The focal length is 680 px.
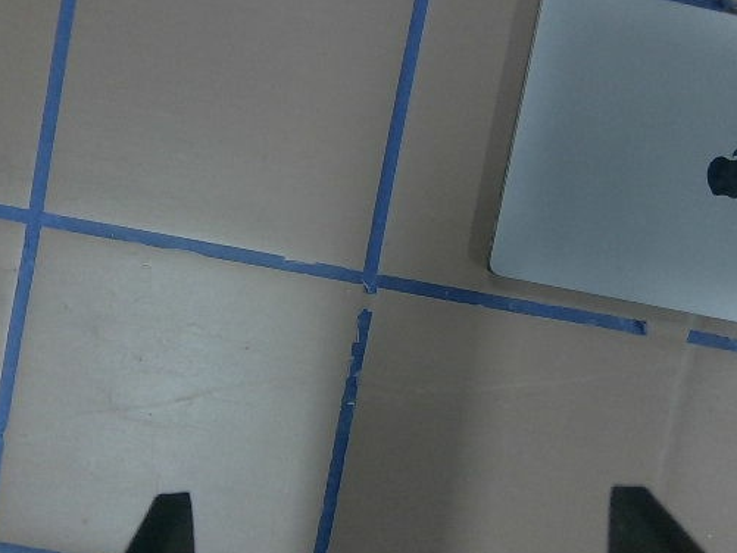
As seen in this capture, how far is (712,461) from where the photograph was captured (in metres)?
0.519

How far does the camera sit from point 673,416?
51.4 cm

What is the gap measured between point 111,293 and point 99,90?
142 mm

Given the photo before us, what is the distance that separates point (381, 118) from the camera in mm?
479

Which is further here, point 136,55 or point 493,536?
point 493,536

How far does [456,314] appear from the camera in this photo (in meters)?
0.494

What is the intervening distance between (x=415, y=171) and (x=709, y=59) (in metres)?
0.225

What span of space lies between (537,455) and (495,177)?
0.676ft

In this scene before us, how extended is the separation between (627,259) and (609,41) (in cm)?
15.5

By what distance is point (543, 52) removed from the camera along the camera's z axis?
1.574ft

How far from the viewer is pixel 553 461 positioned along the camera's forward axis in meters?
0.510

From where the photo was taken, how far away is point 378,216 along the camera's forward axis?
48.4 centimetres

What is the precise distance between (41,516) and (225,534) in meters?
0.132

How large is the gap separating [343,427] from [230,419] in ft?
0.268

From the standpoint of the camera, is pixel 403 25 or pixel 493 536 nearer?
pixel 403 25

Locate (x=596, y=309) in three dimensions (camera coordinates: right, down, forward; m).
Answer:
(0.166, 0.024, 0.503)

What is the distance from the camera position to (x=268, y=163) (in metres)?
0.475

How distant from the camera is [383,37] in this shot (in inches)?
18.65

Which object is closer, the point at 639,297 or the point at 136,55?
the point at 136,55

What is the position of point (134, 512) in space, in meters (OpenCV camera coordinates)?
(-0.168, 0.170, 0.489)

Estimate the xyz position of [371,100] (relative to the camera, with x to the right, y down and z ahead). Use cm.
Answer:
(0.2, -12.4, 47.7)
